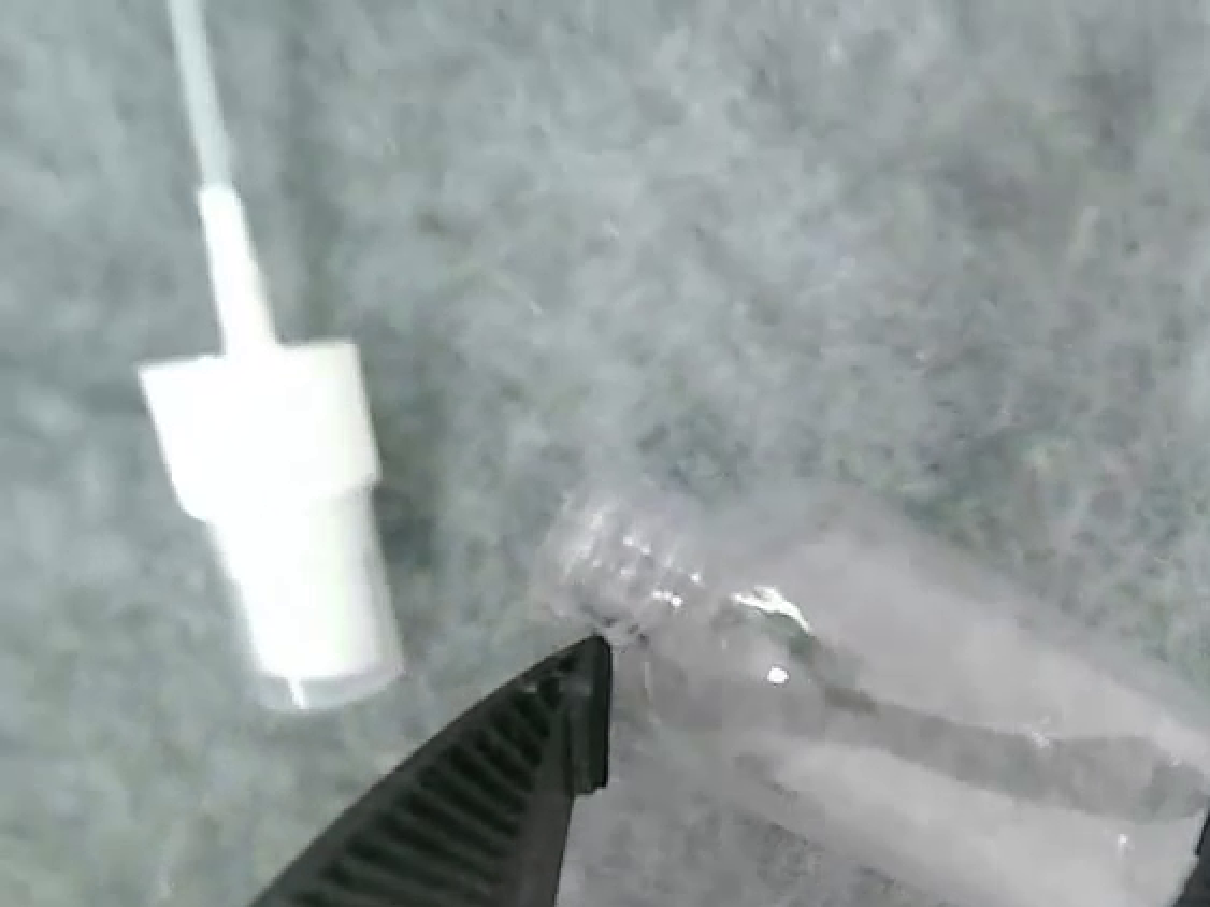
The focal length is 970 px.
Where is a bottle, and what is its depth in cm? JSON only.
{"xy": [847, 678], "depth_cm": 14.7}
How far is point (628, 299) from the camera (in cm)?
13.5
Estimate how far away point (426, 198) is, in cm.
12.7
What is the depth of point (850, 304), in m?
0.14
